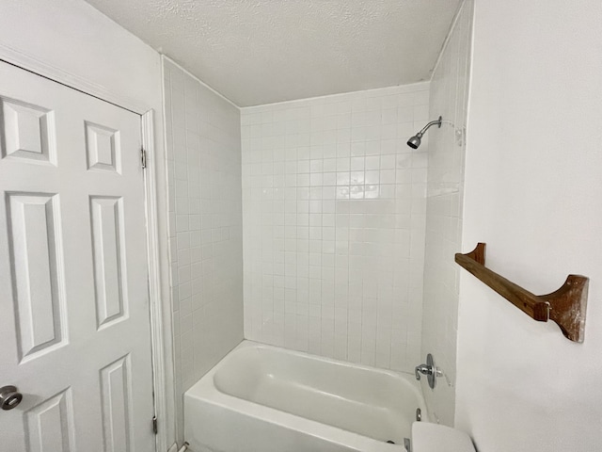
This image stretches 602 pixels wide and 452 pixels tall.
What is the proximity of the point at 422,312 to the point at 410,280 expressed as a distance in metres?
0.23

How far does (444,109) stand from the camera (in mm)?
1191

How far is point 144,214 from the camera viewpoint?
1.19m

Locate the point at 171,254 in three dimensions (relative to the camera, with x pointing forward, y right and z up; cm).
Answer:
(132, -73, -16)

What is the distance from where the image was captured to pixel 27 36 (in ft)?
2.50

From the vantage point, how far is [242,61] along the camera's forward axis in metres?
1.33

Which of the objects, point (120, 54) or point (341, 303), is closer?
point (120, 54)

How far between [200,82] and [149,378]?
1.77 meters

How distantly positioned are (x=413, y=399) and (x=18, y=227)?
214 cm

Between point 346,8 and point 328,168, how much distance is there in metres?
0.95

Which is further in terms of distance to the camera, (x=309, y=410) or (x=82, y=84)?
(x=309, y=410)

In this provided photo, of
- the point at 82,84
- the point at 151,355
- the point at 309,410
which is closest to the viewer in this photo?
the point at 82,84

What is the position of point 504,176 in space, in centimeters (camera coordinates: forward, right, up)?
(58, 51, 12)

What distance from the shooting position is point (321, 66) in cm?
139

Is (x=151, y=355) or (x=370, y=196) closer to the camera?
(x=151, y=355)

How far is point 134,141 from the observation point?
1122 millimetres

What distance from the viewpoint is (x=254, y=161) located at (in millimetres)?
1977

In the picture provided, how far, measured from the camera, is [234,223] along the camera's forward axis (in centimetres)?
193

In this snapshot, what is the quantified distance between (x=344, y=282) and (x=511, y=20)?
1578 mm

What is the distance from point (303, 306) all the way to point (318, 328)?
0.21 m

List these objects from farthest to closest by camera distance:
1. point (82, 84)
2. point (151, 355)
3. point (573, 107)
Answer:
point (151, 355)
point (82, 84)
point (573, 107)

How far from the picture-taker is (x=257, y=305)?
2.05 meters

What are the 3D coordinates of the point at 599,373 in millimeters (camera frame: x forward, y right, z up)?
(295, 378, -186)
